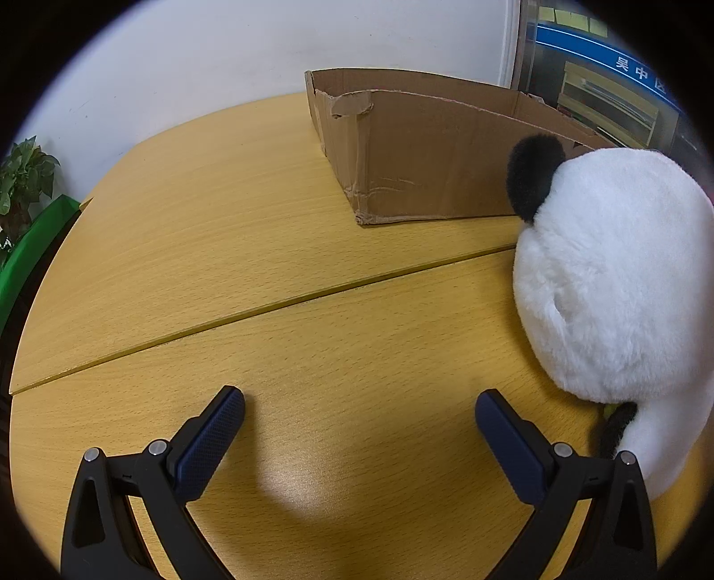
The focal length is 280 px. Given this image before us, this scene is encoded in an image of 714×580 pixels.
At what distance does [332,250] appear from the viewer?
16.8 cm

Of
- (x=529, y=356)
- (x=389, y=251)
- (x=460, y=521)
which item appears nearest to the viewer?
(x=460, y=521)

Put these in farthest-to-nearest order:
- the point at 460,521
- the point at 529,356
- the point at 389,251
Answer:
the point at 389,251
the point at 529,356
the point at 460,521

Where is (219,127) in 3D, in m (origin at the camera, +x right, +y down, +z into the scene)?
(-0.265, -0.346, 0.395)

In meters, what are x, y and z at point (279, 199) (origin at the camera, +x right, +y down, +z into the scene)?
(-0.064, -0.089, 0.206)

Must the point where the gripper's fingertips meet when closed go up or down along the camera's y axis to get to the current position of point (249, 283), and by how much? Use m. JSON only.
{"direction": "up", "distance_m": 0.049}

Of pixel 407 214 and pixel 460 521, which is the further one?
pixel 407 214

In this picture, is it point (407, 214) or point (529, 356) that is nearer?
point (529, 356)

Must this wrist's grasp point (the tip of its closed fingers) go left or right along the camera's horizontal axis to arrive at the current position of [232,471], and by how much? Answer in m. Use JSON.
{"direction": "left", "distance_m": 0.053}

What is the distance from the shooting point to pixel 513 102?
260 mm

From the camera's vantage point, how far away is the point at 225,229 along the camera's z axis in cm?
18.5

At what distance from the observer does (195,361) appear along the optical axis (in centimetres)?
12.4

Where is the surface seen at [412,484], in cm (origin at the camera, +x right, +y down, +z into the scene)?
(2.2, 7.2, 9.3)

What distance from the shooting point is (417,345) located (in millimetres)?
132

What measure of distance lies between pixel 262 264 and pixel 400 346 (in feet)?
0.319

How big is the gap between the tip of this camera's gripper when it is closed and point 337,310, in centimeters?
3.7

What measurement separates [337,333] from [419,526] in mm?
98

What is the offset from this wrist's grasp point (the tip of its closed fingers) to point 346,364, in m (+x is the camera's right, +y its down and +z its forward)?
(-0.005, -0.008, -0.004)

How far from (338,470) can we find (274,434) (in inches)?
1.24

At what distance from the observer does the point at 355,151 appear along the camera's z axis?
0.126m

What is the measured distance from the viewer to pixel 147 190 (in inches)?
9.92

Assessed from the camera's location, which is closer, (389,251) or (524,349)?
(524,349)

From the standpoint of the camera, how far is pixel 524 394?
0.114m

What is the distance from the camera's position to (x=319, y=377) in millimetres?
122

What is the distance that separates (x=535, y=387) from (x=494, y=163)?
138 mm

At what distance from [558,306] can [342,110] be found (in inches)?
4.95
